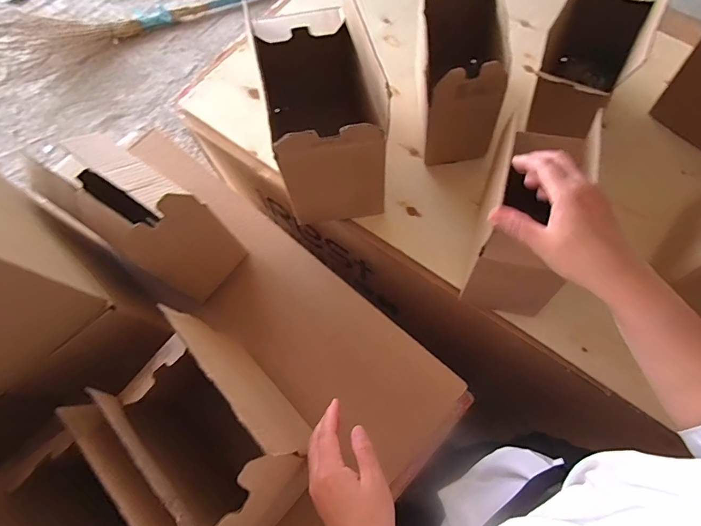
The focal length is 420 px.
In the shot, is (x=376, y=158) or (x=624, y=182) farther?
(x=624, y=182)

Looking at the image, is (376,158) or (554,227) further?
(376,158)

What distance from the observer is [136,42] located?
2.052m

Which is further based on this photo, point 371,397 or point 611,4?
point 611,4

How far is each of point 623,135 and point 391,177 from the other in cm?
40.9

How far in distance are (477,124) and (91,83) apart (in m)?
2.015

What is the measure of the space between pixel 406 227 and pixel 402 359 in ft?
0.671

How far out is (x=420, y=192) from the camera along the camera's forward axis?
0.656 meters

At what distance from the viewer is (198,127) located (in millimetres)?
754

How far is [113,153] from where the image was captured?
0.555 meters

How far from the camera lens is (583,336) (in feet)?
1.730

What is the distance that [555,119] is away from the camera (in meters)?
0.570

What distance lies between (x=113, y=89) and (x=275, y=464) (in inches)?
82.94

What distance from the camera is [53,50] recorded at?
204.8 cm

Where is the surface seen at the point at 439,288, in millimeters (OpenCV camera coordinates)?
(133, 38, 601)

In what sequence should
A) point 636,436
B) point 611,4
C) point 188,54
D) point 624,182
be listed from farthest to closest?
point 188,54 > point 624,182 > point 611,4 > point 636,436

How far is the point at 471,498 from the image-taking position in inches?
16.59

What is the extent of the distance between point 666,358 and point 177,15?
2.348 m

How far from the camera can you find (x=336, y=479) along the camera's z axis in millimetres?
348

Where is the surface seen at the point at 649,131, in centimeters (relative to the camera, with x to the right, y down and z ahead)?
(50.3, -22.0, 66.8)

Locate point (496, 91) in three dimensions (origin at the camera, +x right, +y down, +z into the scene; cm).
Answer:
(19.6, -22.5, 55.1)

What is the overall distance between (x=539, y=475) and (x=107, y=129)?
6.863 feet

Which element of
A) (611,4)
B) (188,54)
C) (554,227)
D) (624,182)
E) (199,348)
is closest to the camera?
(554,227)
